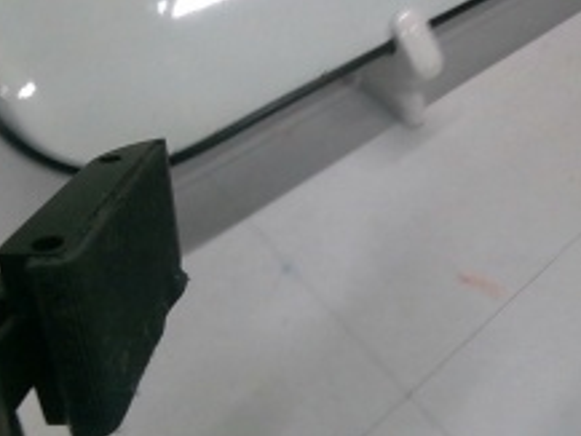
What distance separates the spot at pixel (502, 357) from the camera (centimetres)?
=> about 15.7 cm
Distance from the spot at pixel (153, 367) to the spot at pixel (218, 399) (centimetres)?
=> about 1.9 cm
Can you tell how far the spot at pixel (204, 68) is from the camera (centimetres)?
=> about 15.8 cm
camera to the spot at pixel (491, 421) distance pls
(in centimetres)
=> about 14.7 cm
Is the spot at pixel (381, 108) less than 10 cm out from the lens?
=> no
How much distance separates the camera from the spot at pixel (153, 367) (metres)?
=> about 0.154 m
